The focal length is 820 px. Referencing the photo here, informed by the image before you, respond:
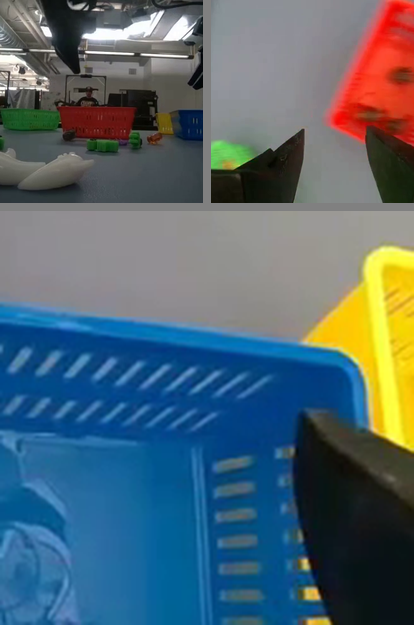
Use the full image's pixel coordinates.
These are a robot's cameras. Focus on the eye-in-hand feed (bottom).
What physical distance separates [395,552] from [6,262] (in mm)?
172

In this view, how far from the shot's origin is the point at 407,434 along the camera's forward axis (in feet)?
0.95

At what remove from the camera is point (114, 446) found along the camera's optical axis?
23.3 cm

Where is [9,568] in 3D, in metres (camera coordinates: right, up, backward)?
(-0.051, -0.038, -0.210)

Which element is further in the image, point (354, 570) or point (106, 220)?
point (106, 220)

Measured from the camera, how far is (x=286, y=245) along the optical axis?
287 mm

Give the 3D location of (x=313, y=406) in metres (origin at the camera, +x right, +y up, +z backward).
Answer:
(0.026, 0.003, -0.215)

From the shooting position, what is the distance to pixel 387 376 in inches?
8.52

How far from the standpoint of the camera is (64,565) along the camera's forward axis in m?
0.22

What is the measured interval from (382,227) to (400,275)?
0.09 meters

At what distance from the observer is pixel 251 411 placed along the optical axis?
0.22 metres

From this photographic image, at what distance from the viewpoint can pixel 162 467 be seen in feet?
0.79

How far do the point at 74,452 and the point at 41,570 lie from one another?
0.03 m

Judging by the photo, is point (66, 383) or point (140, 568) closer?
point (66, 383)

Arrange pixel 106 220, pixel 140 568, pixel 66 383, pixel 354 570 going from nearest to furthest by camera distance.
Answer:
pixel 354 570 < pixel 66 383 < pixel 140 568 < pixel 106 220

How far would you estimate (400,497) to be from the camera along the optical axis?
0.09 meters

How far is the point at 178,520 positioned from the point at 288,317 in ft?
0.27

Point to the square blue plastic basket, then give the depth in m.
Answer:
(9, 535), 0.212 m
